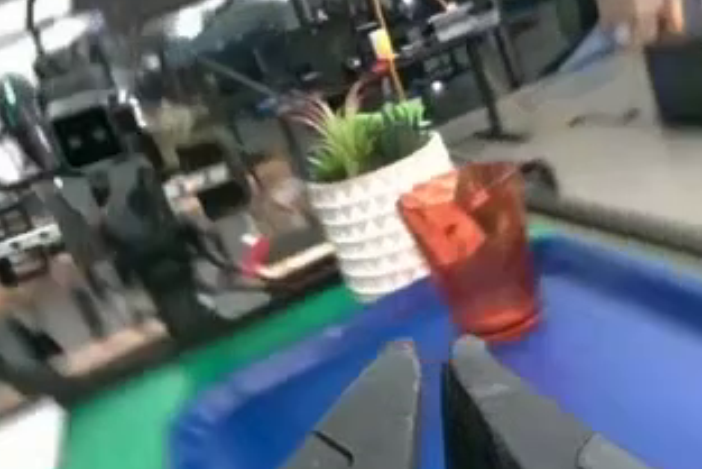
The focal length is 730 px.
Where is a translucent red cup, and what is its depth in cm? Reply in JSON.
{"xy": [463, 212], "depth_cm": 54.1}
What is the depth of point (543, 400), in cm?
8.0
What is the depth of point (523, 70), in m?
5.191
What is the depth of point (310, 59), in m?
4.360
